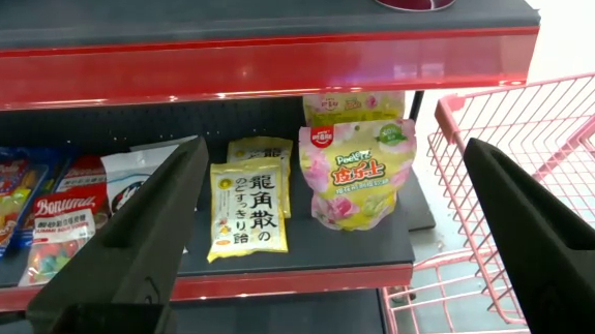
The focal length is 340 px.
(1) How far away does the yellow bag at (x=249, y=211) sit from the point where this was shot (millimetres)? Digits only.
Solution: 589
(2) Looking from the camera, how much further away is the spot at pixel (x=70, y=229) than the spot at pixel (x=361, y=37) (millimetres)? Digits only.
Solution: 356
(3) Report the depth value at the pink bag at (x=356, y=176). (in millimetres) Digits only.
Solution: 505
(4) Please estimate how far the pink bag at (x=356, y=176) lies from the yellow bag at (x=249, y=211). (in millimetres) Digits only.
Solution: 199
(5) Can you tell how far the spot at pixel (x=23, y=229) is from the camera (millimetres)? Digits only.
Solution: 606
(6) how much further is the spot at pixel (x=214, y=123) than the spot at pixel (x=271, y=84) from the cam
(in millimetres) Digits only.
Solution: 454
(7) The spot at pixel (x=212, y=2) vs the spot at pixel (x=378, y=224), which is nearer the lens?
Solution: spot at pixel (x=212, y=2)
